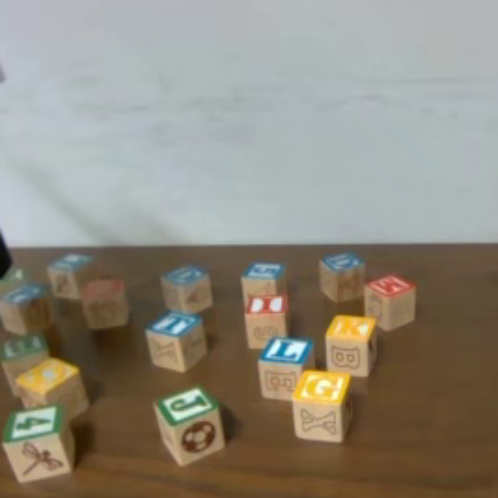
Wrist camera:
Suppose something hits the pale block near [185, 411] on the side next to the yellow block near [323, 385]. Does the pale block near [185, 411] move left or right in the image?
left

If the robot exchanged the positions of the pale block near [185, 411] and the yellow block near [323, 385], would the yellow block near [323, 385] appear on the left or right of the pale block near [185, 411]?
left

